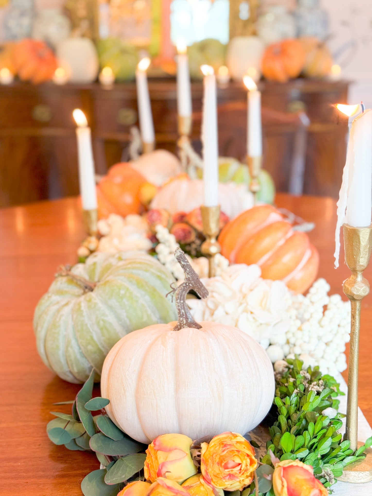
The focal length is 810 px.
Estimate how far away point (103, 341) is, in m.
1.056
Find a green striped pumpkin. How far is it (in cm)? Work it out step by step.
Pixel: (100, 310)
Endpoints: (40, 354), (162, 264)
Size in pixels = √((162 - 40)² + (354 - 264)²) = 152 px
Real size ≈ 20.0 cm
Depth = focal length × real size / size in pixels = 810 × 20.0 / 152 = 106.6 cm
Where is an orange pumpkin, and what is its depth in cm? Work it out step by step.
Pixel: (270, 247)
Endpoints: (228, 223), (316, 273)
Size in pixels = √((316 - 228)² + (273 - 223)²) = 101 px
Real size ≈ 16.0 cm
Depth = focal length × real size / size in pixels = 810 × 16.0 / 101 = 128.3 cm
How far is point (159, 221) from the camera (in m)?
1.411
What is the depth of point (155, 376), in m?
0.899
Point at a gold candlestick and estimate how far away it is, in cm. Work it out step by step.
Pixel: (210, 235)
Endpoints: (210, 207), (211, 277)
Size in pixels = √((211 - 210)² + (277 - 207)²) = 70 px
Real size ≈ 10.7 cm
Depth = focal length × real size / size in pixels = 810 × 10.7 / 70 = 123.8 cm
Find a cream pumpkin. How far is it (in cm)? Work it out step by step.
Pixel: (187, 376)
Endpoints: (101, 382), (271, 371)
Size in pixels = √((271 - 101)² + (382 - 371)²) = 170 px
Real size ≈ 19.1 cm
Depth = focal length × real size / size in pixels = 810 × 19.1 / 170 = 91.0 cm
